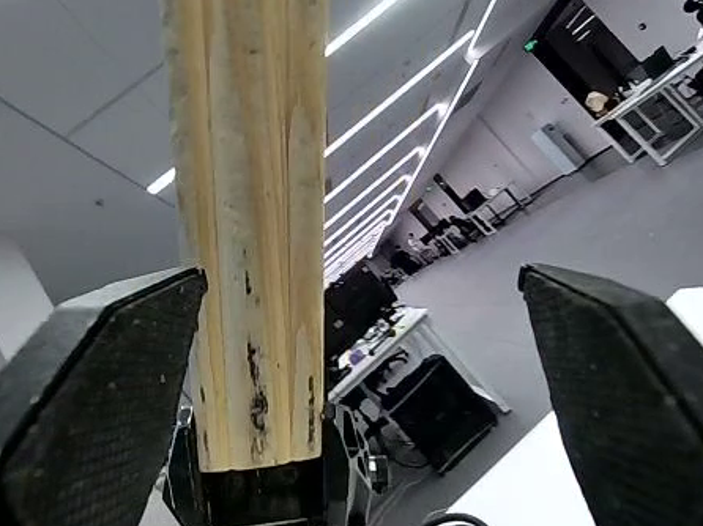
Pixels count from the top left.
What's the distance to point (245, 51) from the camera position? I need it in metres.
It's roughly 0.128 metres from the lens.

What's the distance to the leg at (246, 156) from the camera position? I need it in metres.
It's roughly 0.132 metres from the lens.

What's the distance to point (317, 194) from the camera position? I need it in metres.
It's roughly 0.141 metres from the lens.

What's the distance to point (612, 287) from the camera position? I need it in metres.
It's roughly 0.075 metres from the lens.

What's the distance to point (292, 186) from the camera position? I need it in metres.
It's roughly 0.139 metres from the lens.

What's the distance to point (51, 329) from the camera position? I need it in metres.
It's roughly 0.067 metres from the lens.

